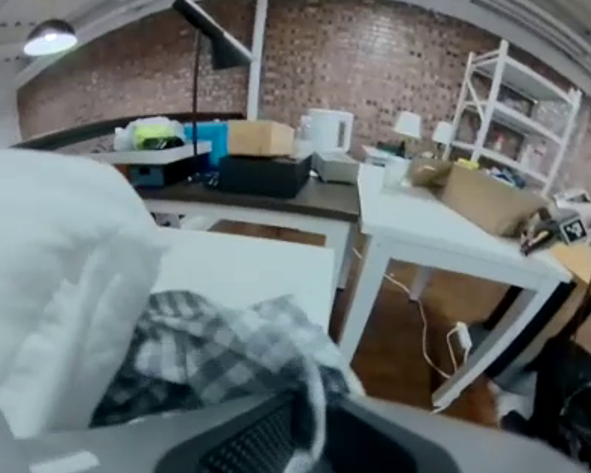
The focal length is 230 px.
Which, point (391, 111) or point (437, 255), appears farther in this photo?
point (391, 111)

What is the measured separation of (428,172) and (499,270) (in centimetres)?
39.9

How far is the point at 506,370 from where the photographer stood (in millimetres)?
857

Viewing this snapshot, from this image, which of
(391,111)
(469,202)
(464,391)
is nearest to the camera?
(469,202)

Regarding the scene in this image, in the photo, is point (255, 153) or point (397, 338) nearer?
point (255, 153)

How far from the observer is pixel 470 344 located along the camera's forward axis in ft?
3.316

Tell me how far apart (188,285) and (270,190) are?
0.358 metres

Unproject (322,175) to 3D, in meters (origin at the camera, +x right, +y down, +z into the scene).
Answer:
(0.084, -0.200, 0.744)

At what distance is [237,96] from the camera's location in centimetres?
250.2

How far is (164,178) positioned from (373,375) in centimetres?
112.8

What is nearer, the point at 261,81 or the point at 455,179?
the point at 455,179

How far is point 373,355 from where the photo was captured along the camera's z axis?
3.258ft

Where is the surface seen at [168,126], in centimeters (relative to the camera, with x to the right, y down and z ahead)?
(-40.6, -36.8, 68.9)

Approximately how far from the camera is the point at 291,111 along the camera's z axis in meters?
2.461

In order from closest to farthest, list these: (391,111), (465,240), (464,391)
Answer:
(465,240) < (464,391) < (391,111)

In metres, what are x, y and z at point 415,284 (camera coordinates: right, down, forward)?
(0.786, 0.289, 1.349)

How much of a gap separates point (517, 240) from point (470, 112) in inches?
92.75

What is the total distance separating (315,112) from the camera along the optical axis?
98.6cm

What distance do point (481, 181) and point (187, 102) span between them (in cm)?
317.9

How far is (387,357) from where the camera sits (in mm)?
985

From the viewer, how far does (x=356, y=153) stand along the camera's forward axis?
2.499 meters

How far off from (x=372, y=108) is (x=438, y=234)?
7.635ft

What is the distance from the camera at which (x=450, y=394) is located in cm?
64.9
